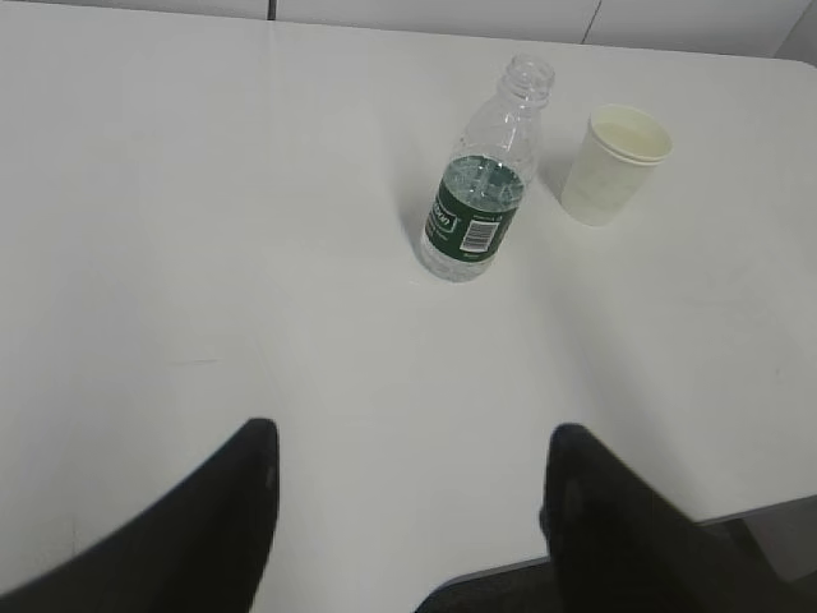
distance camera to the cup ... 51.2 centimeters
jaw tips to the bottle forward along the gripper's pointing direction ... 31.6 centimeters
the bottle horizontal offset from tool tip ... right by 4.7 centimeters
the cup lateral side relative to the gripper ... right
